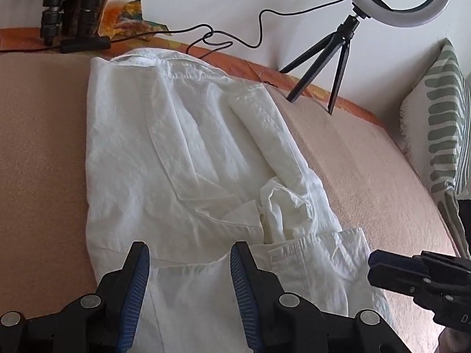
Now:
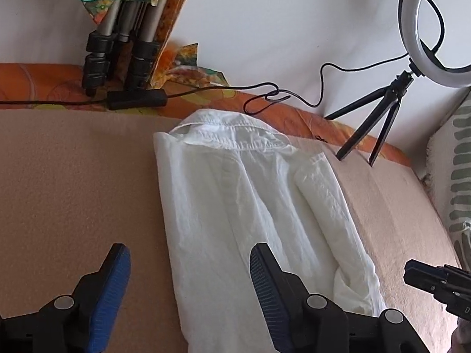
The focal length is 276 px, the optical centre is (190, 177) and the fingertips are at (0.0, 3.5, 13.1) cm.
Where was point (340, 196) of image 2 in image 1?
[275, 114]
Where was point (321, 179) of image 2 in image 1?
[254, 100]
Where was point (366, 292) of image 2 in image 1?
[303, 192]
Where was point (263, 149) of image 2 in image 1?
[197, 79]
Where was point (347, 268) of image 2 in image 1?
[282, 172]
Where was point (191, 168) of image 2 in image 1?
[117, 81]
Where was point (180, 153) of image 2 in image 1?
[109, 70]
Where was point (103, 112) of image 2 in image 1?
[55, 54]
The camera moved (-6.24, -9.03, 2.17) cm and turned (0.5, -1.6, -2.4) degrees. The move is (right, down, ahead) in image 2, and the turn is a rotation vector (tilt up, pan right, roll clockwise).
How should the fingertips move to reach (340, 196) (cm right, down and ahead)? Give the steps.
Match in image 1: (275, 114)
Lens distortion: too large to triangulate
Estimated depth ≈ 29.4 cm
Right of the camera ≈ 17.8 cm
Down from the camera ≈ 2.3 cm
Offset = (right, down, depth) − fingertips = (17.8, 2.3, 29.4) − (0.0, 3.5, 13.1) = (17.8, -1.2, 16.3) cm
Between the fingers? no
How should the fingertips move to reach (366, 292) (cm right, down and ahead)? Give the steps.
Match in image 1: (303, 192)
Lens distortion: too large to triangulate
Estimated depth ≈ 23.3 cm
Right of the camera ≈ 18.8 cm
Down from the camera ≈ 12.3 cm
Offset = (right, down, depth) − fingertips = (18.8, 12.3, 23.3) − (0.0, 3.5, 13.1) = (18.8, 8.8, 10.2) cm
Between the fingers? no
